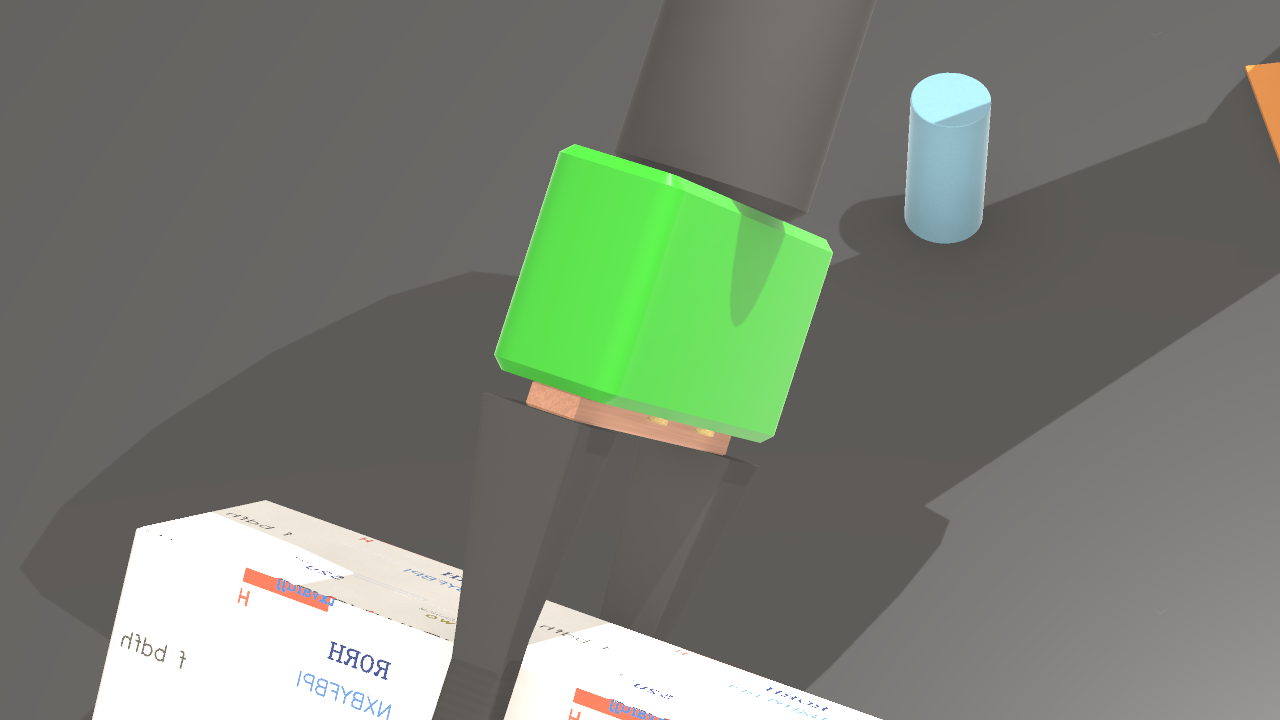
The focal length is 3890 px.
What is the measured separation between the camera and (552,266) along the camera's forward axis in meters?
0.89

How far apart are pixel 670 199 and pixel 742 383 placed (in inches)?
3.52

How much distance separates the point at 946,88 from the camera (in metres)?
1.25

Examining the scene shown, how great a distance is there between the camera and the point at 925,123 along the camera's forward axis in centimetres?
124.6

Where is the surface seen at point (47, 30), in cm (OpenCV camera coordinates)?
(-20.7, -11.5, 135.7)

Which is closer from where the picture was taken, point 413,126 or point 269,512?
point 269,512

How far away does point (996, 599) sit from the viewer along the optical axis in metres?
1.18

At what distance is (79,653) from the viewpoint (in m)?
1.17

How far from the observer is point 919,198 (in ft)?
4.17

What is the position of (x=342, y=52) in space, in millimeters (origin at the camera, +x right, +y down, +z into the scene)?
(-103, -106, 1348)

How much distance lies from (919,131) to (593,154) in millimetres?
376

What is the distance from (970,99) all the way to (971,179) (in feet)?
0.09

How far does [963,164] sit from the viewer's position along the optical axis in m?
1.25

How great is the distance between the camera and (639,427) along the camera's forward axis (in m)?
0.93

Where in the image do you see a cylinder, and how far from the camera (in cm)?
[947, 157], 125.2 cm

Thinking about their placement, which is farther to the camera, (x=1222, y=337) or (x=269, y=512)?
(x=1222, y=337)

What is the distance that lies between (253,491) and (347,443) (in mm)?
34

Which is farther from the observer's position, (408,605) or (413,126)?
(413,126)
